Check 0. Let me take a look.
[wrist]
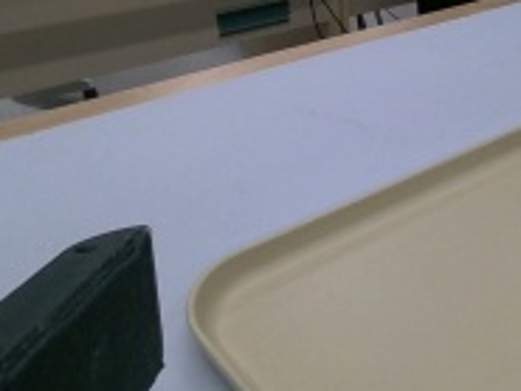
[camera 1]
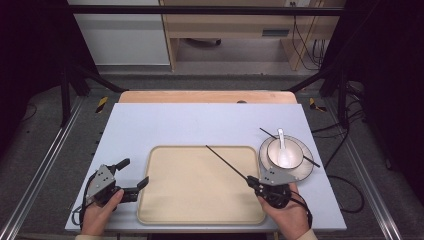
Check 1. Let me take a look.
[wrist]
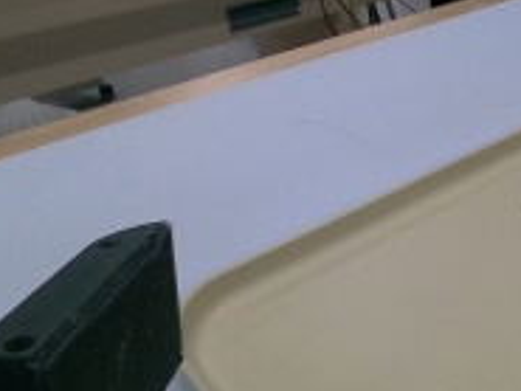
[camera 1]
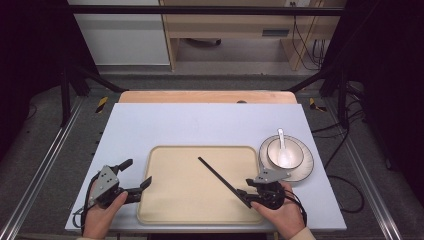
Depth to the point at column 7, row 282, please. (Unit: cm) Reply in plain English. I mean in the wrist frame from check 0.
Seen from the camera, the point at column 7, row 282 lies at a depth of 27.6 cm.
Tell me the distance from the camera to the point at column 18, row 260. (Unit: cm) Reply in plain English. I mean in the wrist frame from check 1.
In camera coordinates, the point at column 18, row 260 has a depth of 31.6 cm.
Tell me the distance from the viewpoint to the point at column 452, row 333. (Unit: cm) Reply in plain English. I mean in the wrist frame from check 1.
The distance from the camera to the point at column 452, row 333 is 22.0 cm.
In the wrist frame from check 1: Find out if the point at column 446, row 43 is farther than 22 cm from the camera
Yes.
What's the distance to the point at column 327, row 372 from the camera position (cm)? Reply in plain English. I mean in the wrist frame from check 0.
The distance from the camera to the point at column 327, row 372 comes out to 20.2 cm.
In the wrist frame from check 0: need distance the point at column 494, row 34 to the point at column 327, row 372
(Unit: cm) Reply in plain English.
The point at column 494, row 34 and the point at column 327, row 372 are 41.5 cm apart.
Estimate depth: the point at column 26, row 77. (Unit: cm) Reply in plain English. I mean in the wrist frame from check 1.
The depth of the point at column 26, row 77 is 138.1 cm.
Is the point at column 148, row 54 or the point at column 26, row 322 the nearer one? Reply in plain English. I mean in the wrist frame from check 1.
From the camera's viewpoint, the closer of the point at column 148, row 54 and the point at column 26, row 322 is the point at column 26, row 322.
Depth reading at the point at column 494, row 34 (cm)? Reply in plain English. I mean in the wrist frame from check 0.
The point at column 494, row 34 is at a depth of 51.6 cm.
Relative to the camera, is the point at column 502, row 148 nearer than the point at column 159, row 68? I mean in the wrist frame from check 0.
Yes.
